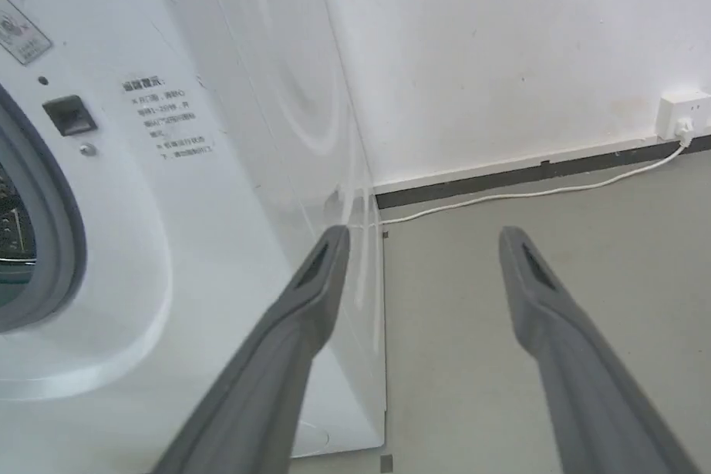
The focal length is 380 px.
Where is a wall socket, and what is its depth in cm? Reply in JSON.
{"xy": [687, 104], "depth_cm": 77.2}
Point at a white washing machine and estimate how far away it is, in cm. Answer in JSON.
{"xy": [135, 96], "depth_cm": 19.4}
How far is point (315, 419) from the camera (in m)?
0.410
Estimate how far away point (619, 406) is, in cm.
6.0
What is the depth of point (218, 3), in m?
0.217
